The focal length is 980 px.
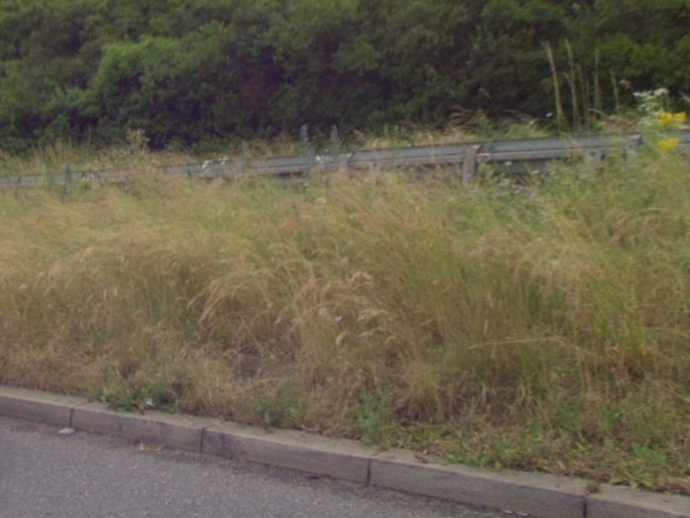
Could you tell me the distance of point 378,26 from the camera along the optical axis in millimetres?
25270

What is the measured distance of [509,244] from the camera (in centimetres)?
667

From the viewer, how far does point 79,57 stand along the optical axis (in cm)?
3017

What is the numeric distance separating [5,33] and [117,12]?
471 centimetres

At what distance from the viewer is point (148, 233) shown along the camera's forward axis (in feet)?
24.9

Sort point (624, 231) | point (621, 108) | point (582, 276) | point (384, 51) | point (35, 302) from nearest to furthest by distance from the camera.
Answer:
point (582, 276) → point (624, 231) → point (35, 302) → point (621, 108) → point (384, 51)

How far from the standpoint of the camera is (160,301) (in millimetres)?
7194

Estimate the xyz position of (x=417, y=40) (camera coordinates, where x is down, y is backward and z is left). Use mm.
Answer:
(-5059, -24177, -1642)

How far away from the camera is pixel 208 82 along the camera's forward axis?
89.7 feet

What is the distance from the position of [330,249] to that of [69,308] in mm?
2058

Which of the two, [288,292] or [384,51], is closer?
[288,292]

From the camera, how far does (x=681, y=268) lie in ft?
20.5

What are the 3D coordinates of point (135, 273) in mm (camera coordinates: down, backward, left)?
(124, -7438, 1589)

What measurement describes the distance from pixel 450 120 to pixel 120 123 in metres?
9.43

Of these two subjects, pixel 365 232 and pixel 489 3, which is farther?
pixel 489 3

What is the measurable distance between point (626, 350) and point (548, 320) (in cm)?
59

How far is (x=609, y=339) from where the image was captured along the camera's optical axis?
5.85 metres

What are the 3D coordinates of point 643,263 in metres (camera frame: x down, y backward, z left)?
(0.01, -6.44, -1.70)

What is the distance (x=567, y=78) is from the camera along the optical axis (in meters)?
23.0

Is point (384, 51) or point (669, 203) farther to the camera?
point (384, 51)

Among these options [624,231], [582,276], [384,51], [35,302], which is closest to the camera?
[582,276]

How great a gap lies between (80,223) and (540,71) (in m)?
17.2

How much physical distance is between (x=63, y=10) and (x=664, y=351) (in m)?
29.9
